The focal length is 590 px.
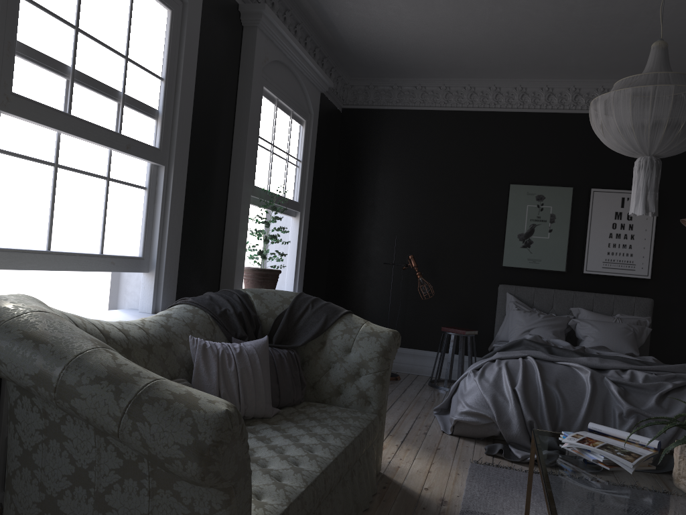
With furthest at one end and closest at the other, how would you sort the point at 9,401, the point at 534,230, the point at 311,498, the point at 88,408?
the point at 534,230 → the point at 311,498 → the point at 9,401 → the point at 88,408

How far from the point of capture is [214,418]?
1.57 meters

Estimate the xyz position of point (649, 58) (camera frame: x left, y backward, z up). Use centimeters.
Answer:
(-201, -389, 138)

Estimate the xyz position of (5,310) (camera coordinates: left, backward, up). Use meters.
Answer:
(1.04, -1.84, -0.13)

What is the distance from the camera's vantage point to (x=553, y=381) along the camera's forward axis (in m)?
4.91

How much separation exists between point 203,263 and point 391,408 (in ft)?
7.77

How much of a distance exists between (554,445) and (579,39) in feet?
15.8

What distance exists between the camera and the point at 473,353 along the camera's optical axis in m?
7.72

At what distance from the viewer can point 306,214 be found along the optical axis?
6.76 metres

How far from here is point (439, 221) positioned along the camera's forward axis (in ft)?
25.8

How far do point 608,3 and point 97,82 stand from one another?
4.47 metres

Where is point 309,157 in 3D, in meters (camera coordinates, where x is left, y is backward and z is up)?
(0.37, -6.69, 1.26)

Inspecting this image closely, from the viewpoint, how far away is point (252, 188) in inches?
211

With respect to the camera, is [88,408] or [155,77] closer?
[88,408]

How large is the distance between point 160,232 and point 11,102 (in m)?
1.40

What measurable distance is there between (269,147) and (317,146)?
5.67ft

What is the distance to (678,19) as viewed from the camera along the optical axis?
5506mm

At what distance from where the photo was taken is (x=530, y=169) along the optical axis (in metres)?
7.59

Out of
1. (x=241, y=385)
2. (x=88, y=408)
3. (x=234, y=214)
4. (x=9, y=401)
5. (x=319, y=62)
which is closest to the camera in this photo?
(x=88, y=408)

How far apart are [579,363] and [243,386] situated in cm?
321

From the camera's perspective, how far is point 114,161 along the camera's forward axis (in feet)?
11.7

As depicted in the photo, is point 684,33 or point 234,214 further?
point 684,33

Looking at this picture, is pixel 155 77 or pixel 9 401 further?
pixel 155 77
